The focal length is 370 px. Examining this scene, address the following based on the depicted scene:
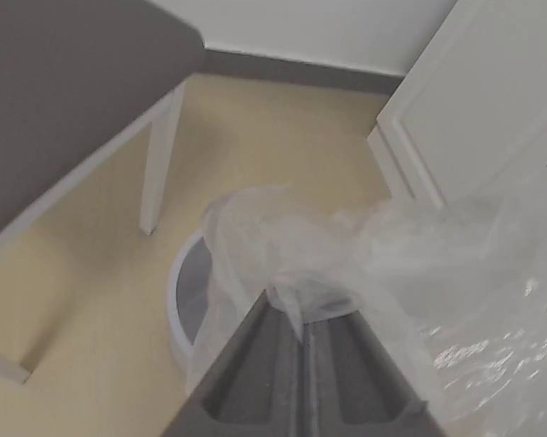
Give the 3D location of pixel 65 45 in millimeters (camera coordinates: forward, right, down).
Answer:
(280, -192, -142)

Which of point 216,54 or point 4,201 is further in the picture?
point 216,54

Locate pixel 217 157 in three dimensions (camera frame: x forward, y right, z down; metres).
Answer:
(0.832, -0.130, -0.136)

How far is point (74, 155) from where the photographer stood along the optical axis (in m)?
0.247

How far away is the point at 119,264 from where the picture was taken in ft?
2.124

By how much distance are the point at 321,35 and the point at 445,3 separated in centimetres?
39.1

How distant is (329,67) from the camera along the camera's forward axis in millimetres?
1012

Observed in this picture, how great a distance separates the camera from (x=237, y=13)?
794mm

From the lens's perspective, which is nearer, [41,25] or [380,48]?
[41,25]

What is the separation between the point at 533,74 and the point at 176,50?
0.593 meters

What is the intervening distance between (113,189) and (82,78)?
1.531 ft

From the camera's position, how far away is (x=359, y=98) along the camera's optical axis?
1.131 metres

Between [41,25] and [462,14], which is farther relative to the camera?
[462,14]

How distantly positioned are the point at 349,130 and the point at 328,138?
0.090m

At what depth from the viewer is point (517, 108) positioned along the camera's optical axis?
0.561m

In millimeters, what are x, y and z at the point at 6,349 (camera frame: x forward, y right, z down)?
(515, -405, 229)

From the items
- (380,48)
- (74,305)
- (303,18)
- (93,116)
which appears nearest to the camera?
(93,116)

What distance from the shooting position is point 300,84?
3.456 ft

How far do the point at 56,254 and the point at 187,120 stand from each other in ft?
1.388

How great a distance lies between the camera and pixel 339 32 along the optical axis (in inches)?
35.57

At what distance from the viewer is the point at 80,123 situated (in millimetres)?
255

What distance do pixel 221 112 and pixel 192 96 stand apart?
88mm

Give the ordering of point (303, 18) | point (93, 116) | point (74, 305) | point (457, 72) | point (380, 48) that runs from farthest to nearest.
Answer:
point (380, 48), point (303, 18), point (457, 72), point (74, 305), point (93, 116)
